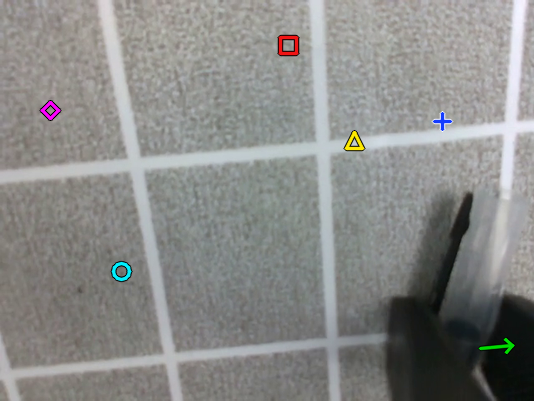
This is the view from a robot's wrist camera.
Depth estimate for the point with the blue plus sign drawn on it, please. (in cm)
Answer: ~10.6 centimeters
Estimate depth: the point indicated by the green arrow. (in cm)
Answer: ~10.7 centimeters
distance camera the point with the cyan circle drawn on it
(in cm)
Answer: ~11.5 centimeters
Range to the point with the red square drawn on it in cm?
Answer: ~10.1 centimeters
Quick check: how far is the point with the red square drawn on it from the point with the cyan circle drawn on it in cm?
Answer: ~6.1 centimeters
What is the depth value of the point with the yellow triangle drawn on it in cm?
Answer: ~10.7 centimeters
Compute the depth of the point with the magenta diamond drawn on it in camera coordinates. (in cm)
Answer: ~10.3 centimeters
